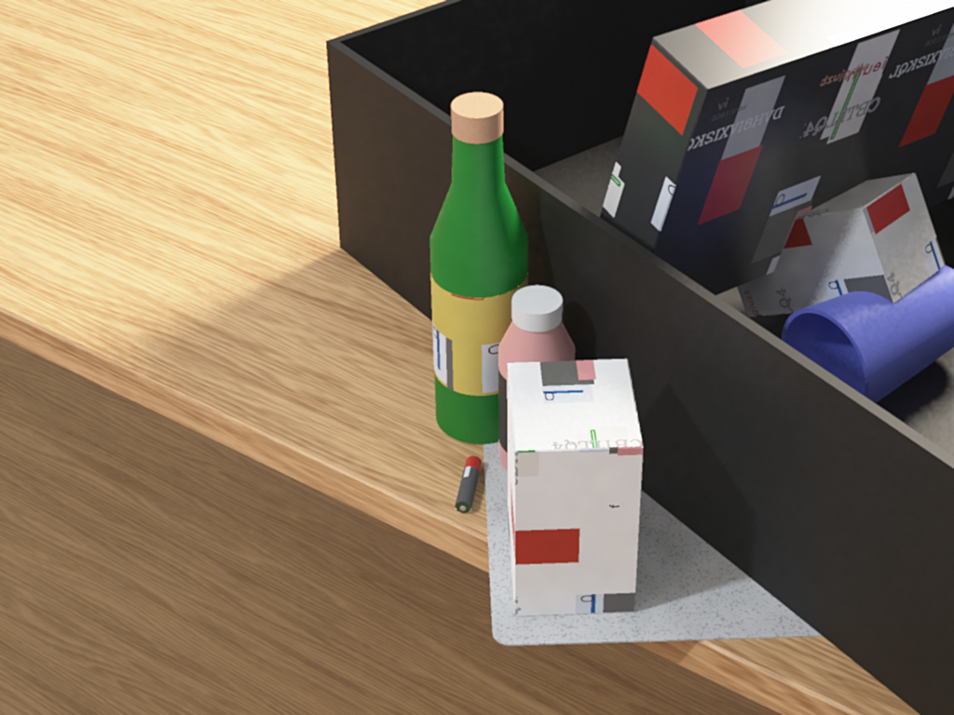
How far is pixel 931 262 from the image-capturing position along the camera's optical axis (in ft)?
3.992

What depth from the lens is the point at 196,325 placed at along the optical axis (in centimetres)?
131.1

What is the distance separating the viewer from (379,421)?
1223 mm

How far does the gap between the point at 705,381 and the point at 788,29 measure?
8.52 inches

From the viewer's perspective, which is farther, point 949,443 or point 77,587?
point 77,587

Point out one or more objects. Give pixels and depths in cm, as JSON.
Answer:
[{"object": "battery", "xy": [468, 484], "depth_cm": 115.5}]

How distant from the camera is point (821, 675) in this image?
1038 millimetres

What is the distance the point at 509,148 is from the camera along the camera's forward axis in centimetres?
143.3

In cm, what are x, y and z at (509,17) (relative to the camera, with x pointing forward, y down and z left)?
(136.6, -24.9, -2.3)

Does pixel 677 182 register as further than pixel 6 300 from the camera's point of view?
No

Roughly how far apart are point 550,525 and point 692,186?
22.6 centimetres

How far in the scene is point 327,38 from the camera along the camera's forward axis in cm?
165.4

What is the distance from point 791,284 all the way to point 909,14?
20.2cm

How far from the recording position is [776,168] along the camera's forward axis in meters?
1.156

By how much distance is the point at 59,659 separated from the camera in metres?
2.137

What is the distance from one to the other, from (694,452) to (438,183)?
0.264 metres

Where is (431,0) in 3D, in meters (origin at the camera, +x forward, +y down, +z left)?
(1.712, -0.327, 0.041)

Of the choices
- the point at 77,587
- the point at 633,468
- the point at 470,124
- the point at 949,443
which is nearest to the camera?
the point at 633,468
